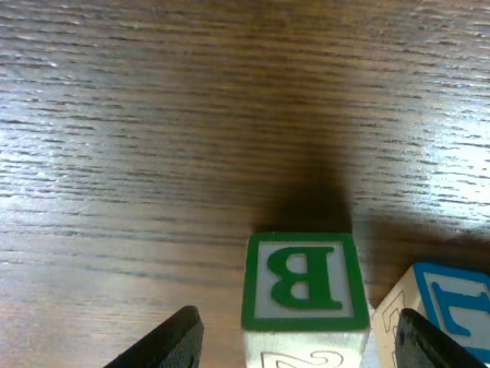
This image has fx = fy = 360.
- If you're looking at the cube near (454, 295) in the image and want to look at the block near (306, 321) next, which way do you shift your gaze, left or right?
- left
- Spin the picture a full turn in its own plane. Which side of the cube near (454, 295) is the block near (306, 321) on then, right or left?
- left
